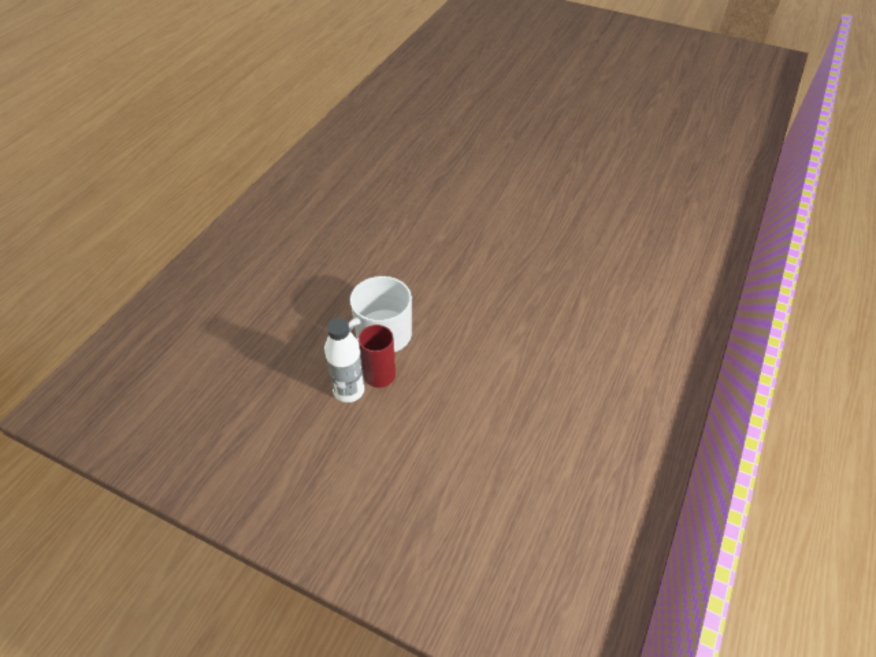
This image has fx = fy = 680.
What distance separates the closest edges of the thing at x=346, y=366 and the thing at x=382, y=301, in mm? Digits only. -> 36
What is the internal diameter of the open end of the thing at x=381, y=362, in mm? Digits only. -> 48
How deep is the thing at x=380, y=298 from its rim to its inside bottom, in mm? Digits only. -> 77
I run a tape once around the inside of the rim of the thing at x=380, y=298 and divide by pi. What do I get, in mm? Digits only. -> 90
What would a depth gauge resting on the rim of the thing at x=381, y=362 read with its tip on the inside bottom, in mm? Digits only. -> 89
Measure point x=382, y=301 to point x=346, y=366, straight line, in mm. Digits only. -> 193
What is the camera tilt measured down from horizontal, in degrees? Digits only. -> 50
